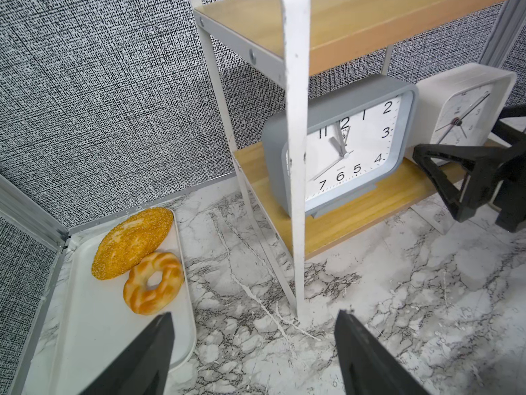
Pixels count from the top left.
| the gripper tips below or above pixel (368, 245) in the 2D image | below |
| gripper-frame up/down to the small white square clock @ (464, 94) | up: 7.2 cm |
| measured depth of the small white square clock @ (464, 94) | 21.9 cm |
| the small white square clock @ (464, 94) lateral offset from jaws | right: 20.8 cm |
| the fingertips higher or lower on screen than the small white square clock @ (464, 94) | lower |
